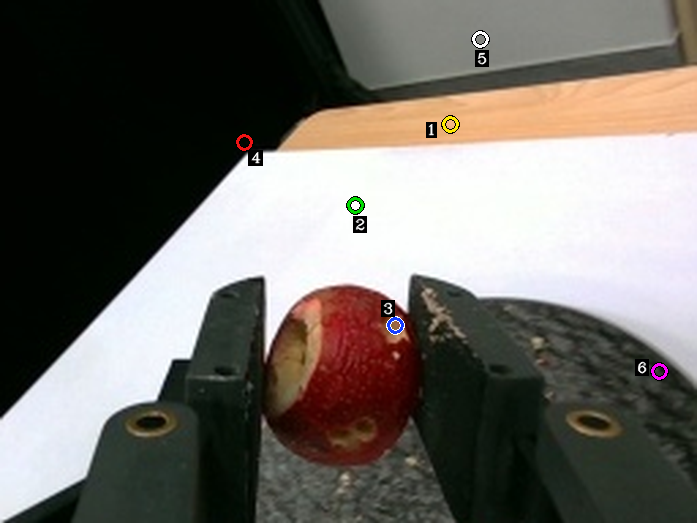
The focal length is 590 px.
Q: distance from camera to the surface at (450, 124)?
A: 48.0 cm
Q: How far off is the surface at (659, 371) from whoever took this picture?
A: 22.8 cm
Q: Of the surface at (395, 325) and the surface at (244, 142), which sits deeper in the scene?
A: the surface at (244, 142)
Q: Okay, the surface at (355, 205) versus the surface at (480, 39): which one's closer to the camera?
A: the surface at (355, 205)
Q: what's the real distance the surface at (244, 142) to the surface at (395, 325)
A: 116.3 cm
